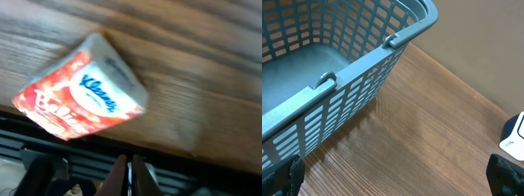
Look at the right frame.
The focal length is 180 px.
**So how far away from us is the basket at (356, 65) in this picture? A rough figure will do.**
0.19 m

**Report the depth value at the surface at (299, 111). A rough figure will do.**
0.14 m

**What distance separates the surface at (326, 136) from the camera? A rough figure will do.**
0.36 m

**What depth would a depth sensor at the camera report for the surface at (436, 37)? A rough figure will do.**
0.67 m

**Of the surface at (410, 121) and the surface at (440, 75), which is a longer way from the camera?**
The surface at (440, 75)

**What's the z-distance of the surface at (464, 169) from the camera? A rough figure will do.**
0.48 m

**What's the depth to the surface at (305, 134)? A rough figure will do.**
0.24 m

